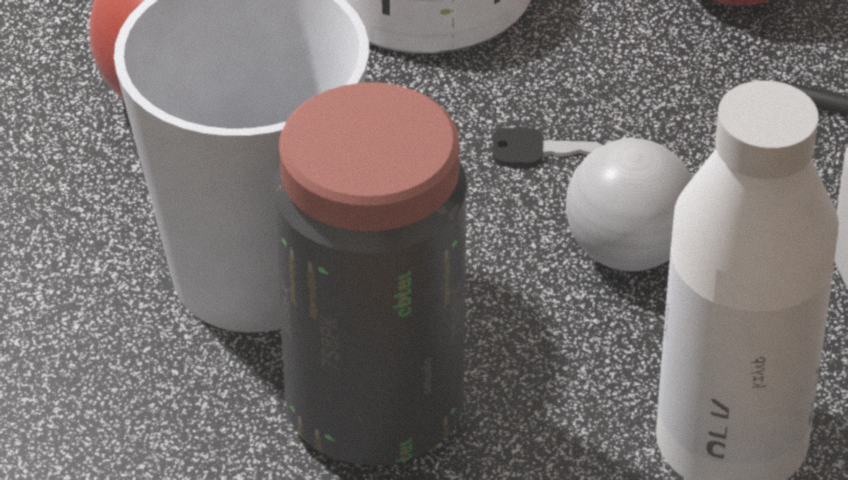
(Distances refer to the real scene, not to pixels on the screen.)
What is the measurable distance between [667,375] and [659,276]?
3.60 inches

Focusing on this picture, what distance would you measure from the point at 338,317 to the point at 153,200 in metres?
0.10

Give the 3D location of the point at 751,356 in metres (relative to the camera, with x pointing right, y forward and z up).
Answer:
(0.103, 0.904, -0.037)

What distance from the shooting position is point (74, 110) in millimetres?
1086

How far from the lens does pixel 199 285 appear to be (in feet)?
3.25

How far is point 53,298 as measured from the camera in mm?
1016

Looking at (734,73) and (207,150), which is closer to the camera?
(207,150)

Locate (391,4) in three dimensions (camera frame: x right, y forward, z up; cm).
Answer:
(-1.2, 108.8, 8.9)

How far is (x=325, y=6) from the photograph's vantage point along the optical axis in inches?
38.33

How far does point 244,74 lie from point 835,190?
8.78 inches

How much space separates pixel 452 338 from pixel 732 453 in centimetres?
9.9

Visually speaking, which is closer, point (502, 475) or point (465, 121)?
point (502, 475)

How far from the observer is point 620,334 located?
1003 mm

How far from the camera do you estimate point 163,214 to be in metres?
0.97

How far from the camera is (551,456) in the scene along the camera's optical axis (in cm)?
96.3

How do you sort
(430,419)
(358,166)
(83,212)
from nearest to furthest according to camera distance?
(358,166), (430,419), (83,212)

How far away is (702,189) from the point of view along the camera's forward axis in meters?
0.88

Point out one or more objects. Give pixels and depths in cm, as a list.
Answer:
- cup (222,167): 93.4 cm
- bottle (748,294): 88.5 cm
